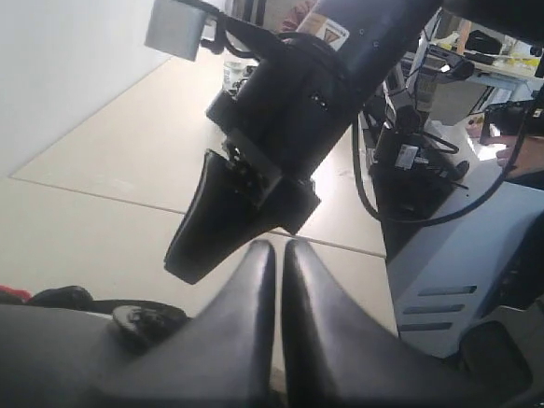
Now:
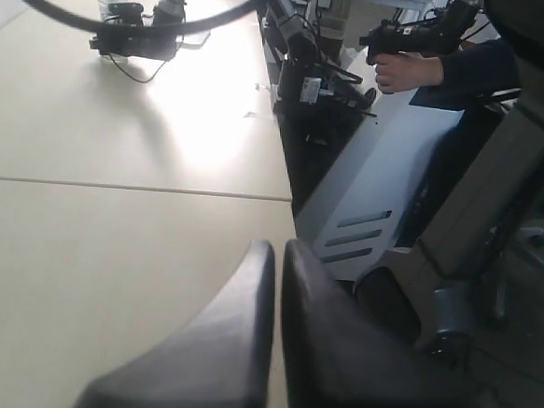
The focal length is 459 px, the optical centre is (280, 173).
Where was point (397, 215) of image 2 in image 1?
[482, 292]
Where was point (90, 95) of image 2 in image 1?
[209, 144]
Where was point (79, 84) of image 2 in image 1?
[200, 134]
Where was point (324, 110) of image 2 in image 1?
[416, 177]
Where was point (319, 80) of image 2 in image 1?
[416, 148]
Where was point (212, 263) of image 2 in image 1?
hidden
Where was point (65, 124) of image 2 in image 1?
[189, 166]
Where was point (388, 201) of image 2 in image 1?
[474, 275]
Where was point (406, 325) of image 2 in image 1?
[517, 378]
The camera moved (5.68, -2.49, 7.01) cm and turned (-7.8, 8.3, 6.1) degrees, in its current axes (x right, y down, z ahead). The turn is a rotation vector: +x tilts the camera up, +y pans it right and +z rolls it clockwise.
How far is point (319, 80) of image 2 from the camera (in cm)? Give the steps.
In image 1: (416, 148)
Lens distortion: small
Without the rotation = (416, 148) rotated by (7.8, -8.3, -6.1) degrees = (341, 76)
Parallax in x = 341 - 319 = 22 px
Pixels from centre = 341 - 280 = 61 px
Depth = (focal length * move right - pixels from centre * move ahead) / parallax = (459 * 5.68 - 61 * 7.01) / 22 = (2607.12 - 427.61) / 22 = 2179.51 / 22 = 99.1 cm
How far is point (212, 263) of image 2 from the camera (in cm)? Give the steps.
In image 1: hidden, so can't triangulate
Depth by eye ≈ 61.7 cm
